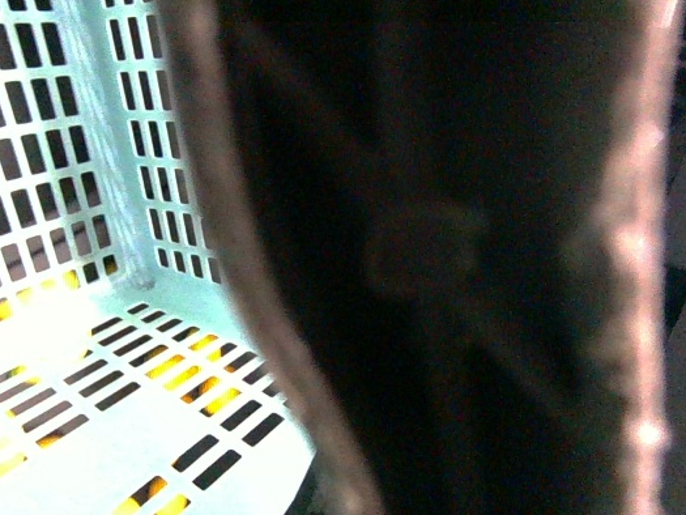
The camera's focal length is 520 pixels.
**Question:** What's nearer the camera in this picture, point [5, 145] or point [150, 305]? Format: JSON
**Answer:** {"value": "point [5, 145]"}

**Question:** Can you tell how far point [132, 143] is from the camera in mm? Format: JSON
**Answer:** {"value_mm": 301}

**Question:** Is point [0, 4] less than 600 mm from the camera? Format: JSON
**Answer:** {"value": true}

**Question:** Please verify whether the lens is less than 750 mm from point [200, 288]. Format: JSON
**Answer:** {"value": true}

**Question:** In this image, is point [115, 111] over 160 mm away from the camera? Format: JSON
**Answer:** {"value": true}

